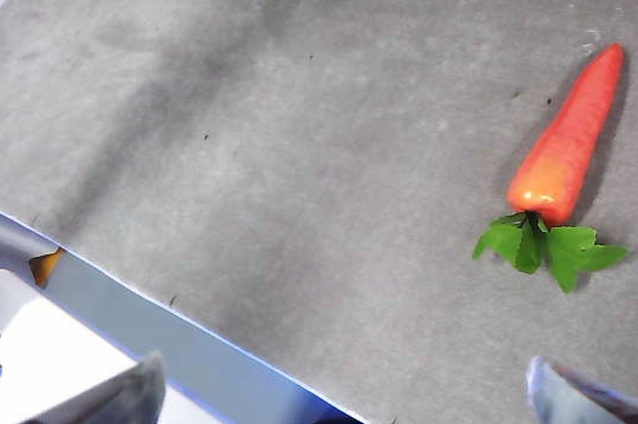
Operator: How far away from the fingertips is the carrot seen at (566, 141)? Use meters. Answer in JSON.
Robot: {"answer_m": 0.26}
